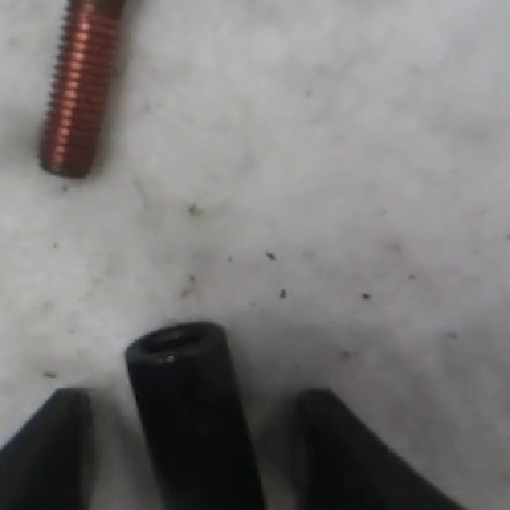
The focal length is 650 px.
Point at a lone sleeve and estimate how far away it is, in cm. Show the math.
Pixel: (194, 433)
Edge pixels: (148, 446), (245, 421)
Apparent size = √((245 − 148)² + (446 − 421)²) = 100 px
True size ≈ 1.7 cm
Depth = focal length × true size / apparent size = 650 × 1.7 / 100 = 11.1 cm
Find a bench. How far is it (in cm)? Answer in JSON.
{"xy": [436, 166], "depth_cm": 11.6}
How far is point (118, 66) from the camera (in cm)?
11.2
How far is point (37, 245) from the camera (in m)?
0.117
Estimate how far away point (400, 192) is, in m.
0.116
